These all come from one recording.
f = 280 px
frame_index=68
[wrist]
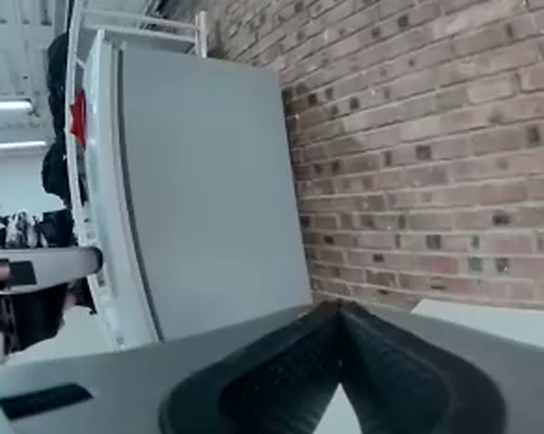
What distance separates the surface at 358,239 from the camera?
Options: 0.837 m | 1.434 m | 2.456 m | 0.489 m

0.837 m

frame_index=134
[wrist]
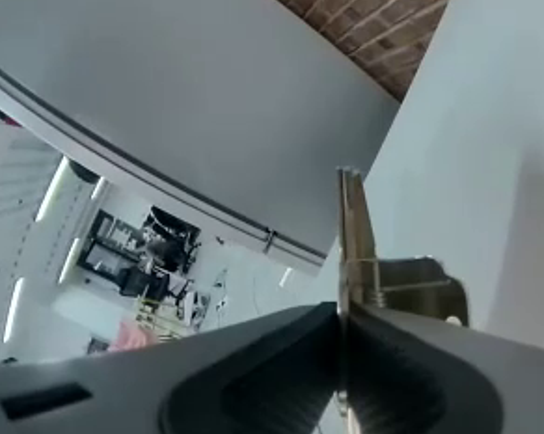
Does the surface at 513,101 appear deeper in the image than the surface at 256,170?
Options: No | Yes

No

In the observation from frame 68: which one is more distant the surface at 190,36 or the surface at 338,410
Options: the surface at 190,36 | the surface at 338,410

the surface at 190,36

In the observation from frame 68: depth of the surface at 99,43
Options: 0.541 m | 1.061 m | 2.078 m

0.541 m

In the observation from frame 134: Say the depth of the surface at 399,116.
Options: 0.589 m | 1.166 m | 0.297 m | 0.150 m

0.297 m

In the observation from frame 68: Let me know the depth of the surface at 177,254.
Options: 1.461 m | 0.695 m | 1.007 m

0.695 m

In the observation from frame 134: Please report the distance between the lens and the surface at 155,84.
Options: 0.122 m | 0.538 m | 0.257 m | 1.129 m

0.538 m

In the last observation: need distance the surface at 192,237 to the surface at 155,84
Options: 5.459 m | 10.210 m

5.459 m

